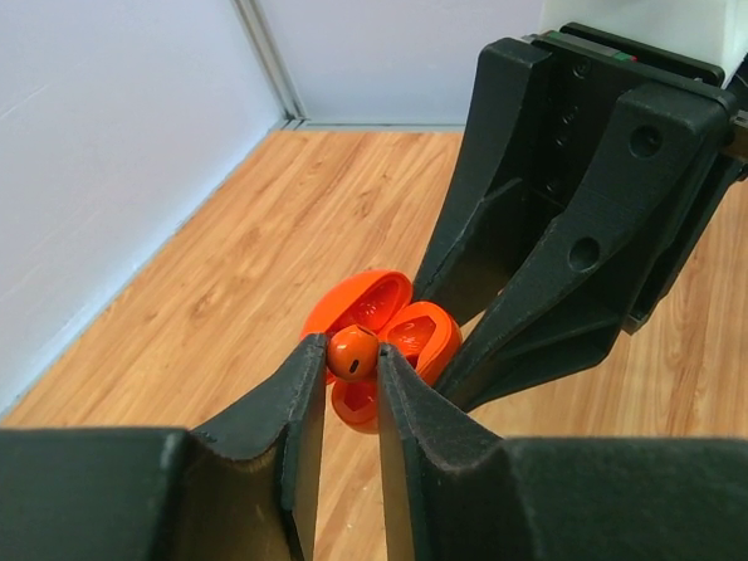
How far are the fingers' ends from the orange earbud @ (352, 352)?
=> About 1 centimeter straight-line.
